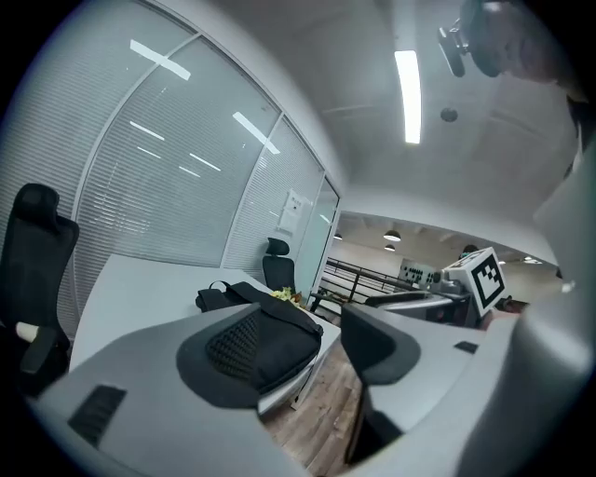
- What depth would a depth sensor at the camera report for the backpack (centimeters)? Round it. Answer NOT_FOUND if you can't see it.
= 46
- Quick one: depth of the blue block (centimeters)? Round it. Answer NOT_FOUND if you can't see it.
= NOT_FOUND
